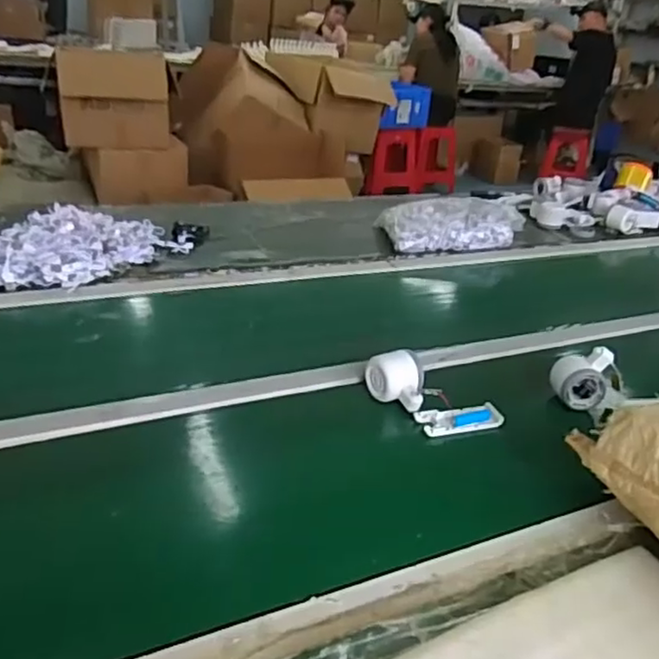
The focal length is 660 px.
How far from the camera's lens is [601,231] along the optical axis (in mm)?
1529

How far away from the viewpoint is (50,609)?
73.3cm

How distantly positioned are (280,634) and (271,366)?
0.557 metres

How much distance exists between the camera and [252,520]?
841mm

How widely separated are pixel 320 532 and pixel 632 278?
43.90 inches

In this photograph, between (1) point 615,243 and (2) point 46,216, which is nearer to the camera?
(2) point 46,216

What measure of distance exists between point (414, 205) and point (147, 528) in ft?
2.761

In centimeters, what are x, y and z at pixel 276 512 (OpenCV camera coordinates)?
(-6.6, 23.5, 84.5)

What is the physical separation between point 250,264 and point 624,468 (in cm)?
77.3

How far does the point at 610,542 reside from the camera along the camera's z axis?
1.967ft

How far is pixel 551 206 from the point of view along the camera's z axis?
154.9 centimetres

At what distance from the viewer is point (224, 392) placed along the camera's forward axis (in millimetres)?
811

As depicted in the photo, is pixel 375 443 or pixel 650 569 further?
pixel 375 443

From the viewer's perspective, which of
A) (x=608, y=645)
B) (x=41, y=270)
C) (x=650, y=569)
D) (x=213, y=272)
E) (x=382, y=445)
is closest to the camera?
(x=608, y=645)

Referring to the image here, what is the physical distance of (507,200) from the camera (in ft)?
5.410

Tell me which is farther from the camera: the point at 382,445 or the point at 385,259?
the point at 385,259

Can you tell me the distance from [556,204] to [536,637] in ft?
4.073

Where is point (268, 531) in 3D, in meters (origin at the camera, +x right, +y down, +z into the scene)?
(-0.077, 0.258, 0.840)

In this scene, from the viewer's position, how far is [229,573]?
2.704ft

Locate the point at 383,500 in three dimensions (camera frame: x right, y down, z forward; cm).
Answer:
(7.0, 22.0, 83.7)

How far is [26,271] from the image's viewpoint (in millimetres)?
1020

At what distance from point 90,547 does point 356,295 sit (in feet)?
1.732

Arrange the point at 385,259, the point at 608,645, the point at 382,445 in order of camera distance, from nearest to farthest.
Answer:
1. the point at 608,645
2. the point at 382,445
3. the point at 385,259
